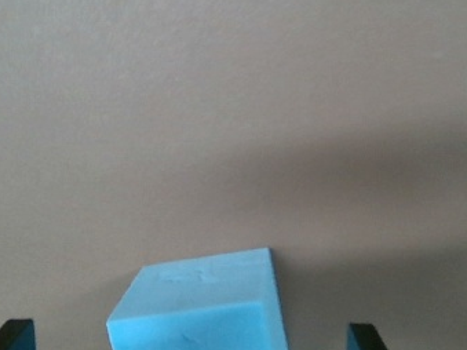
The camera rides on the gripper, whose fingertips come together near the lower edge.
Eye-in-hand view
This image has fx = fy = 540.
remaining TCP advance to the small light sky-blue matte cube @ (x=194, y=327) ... 0.7 in
